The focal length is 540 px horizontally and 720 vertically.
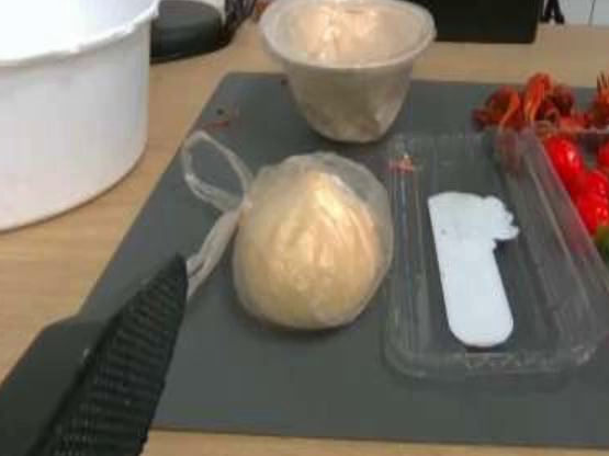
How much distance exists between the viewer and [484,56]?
0.641m

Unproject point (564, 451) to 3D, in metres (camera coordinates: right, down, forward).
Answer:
(0.114, 0.073, 0.225)

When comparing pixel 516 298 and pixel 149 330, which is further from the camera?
pixel 516 298

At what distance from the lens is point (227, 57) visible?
64.1 centimetres

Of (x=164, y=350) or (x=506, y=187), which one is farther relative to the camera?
(x=506, y=187)

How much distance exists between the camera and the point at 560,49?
26.20 inches

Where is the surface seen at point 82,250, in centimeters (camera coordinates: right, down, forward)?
(-13.9, 1.0, 35.3)

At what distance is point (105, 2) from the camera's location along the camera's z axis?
47.7cm

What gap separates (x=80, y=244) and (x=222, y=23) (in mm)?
366

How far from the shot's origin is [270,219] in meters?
0.281

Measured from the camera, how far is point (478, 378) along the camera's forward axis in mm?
256

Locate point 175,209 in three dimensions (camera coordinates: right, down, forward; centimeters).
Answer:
(-8.9, -0.9, 38.2)

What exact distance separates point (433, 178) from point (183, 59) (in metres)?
0.355

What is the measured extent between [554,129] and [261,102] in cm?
27.1

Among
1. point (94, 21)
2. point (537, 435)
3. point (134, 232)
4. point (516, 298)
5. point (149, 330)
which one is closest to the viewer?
point (149, 330)

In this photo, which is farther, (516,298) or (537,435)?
(516,298)

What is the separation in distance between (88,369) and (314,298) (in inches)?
7.38

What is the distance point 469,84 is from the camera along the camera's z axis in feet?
1.829

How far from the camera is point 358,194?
0.294m

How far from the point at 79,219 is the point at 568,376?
0.314 m

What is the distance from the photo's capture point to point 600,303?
0.254 meters

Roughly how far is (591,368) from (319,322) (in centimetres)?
13.8

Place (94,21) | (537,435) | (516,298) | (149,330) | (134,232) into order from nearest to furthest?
1. (149,330)
2. (537,435)
3. (516,298)
4. (134,232)
5. (94,21)
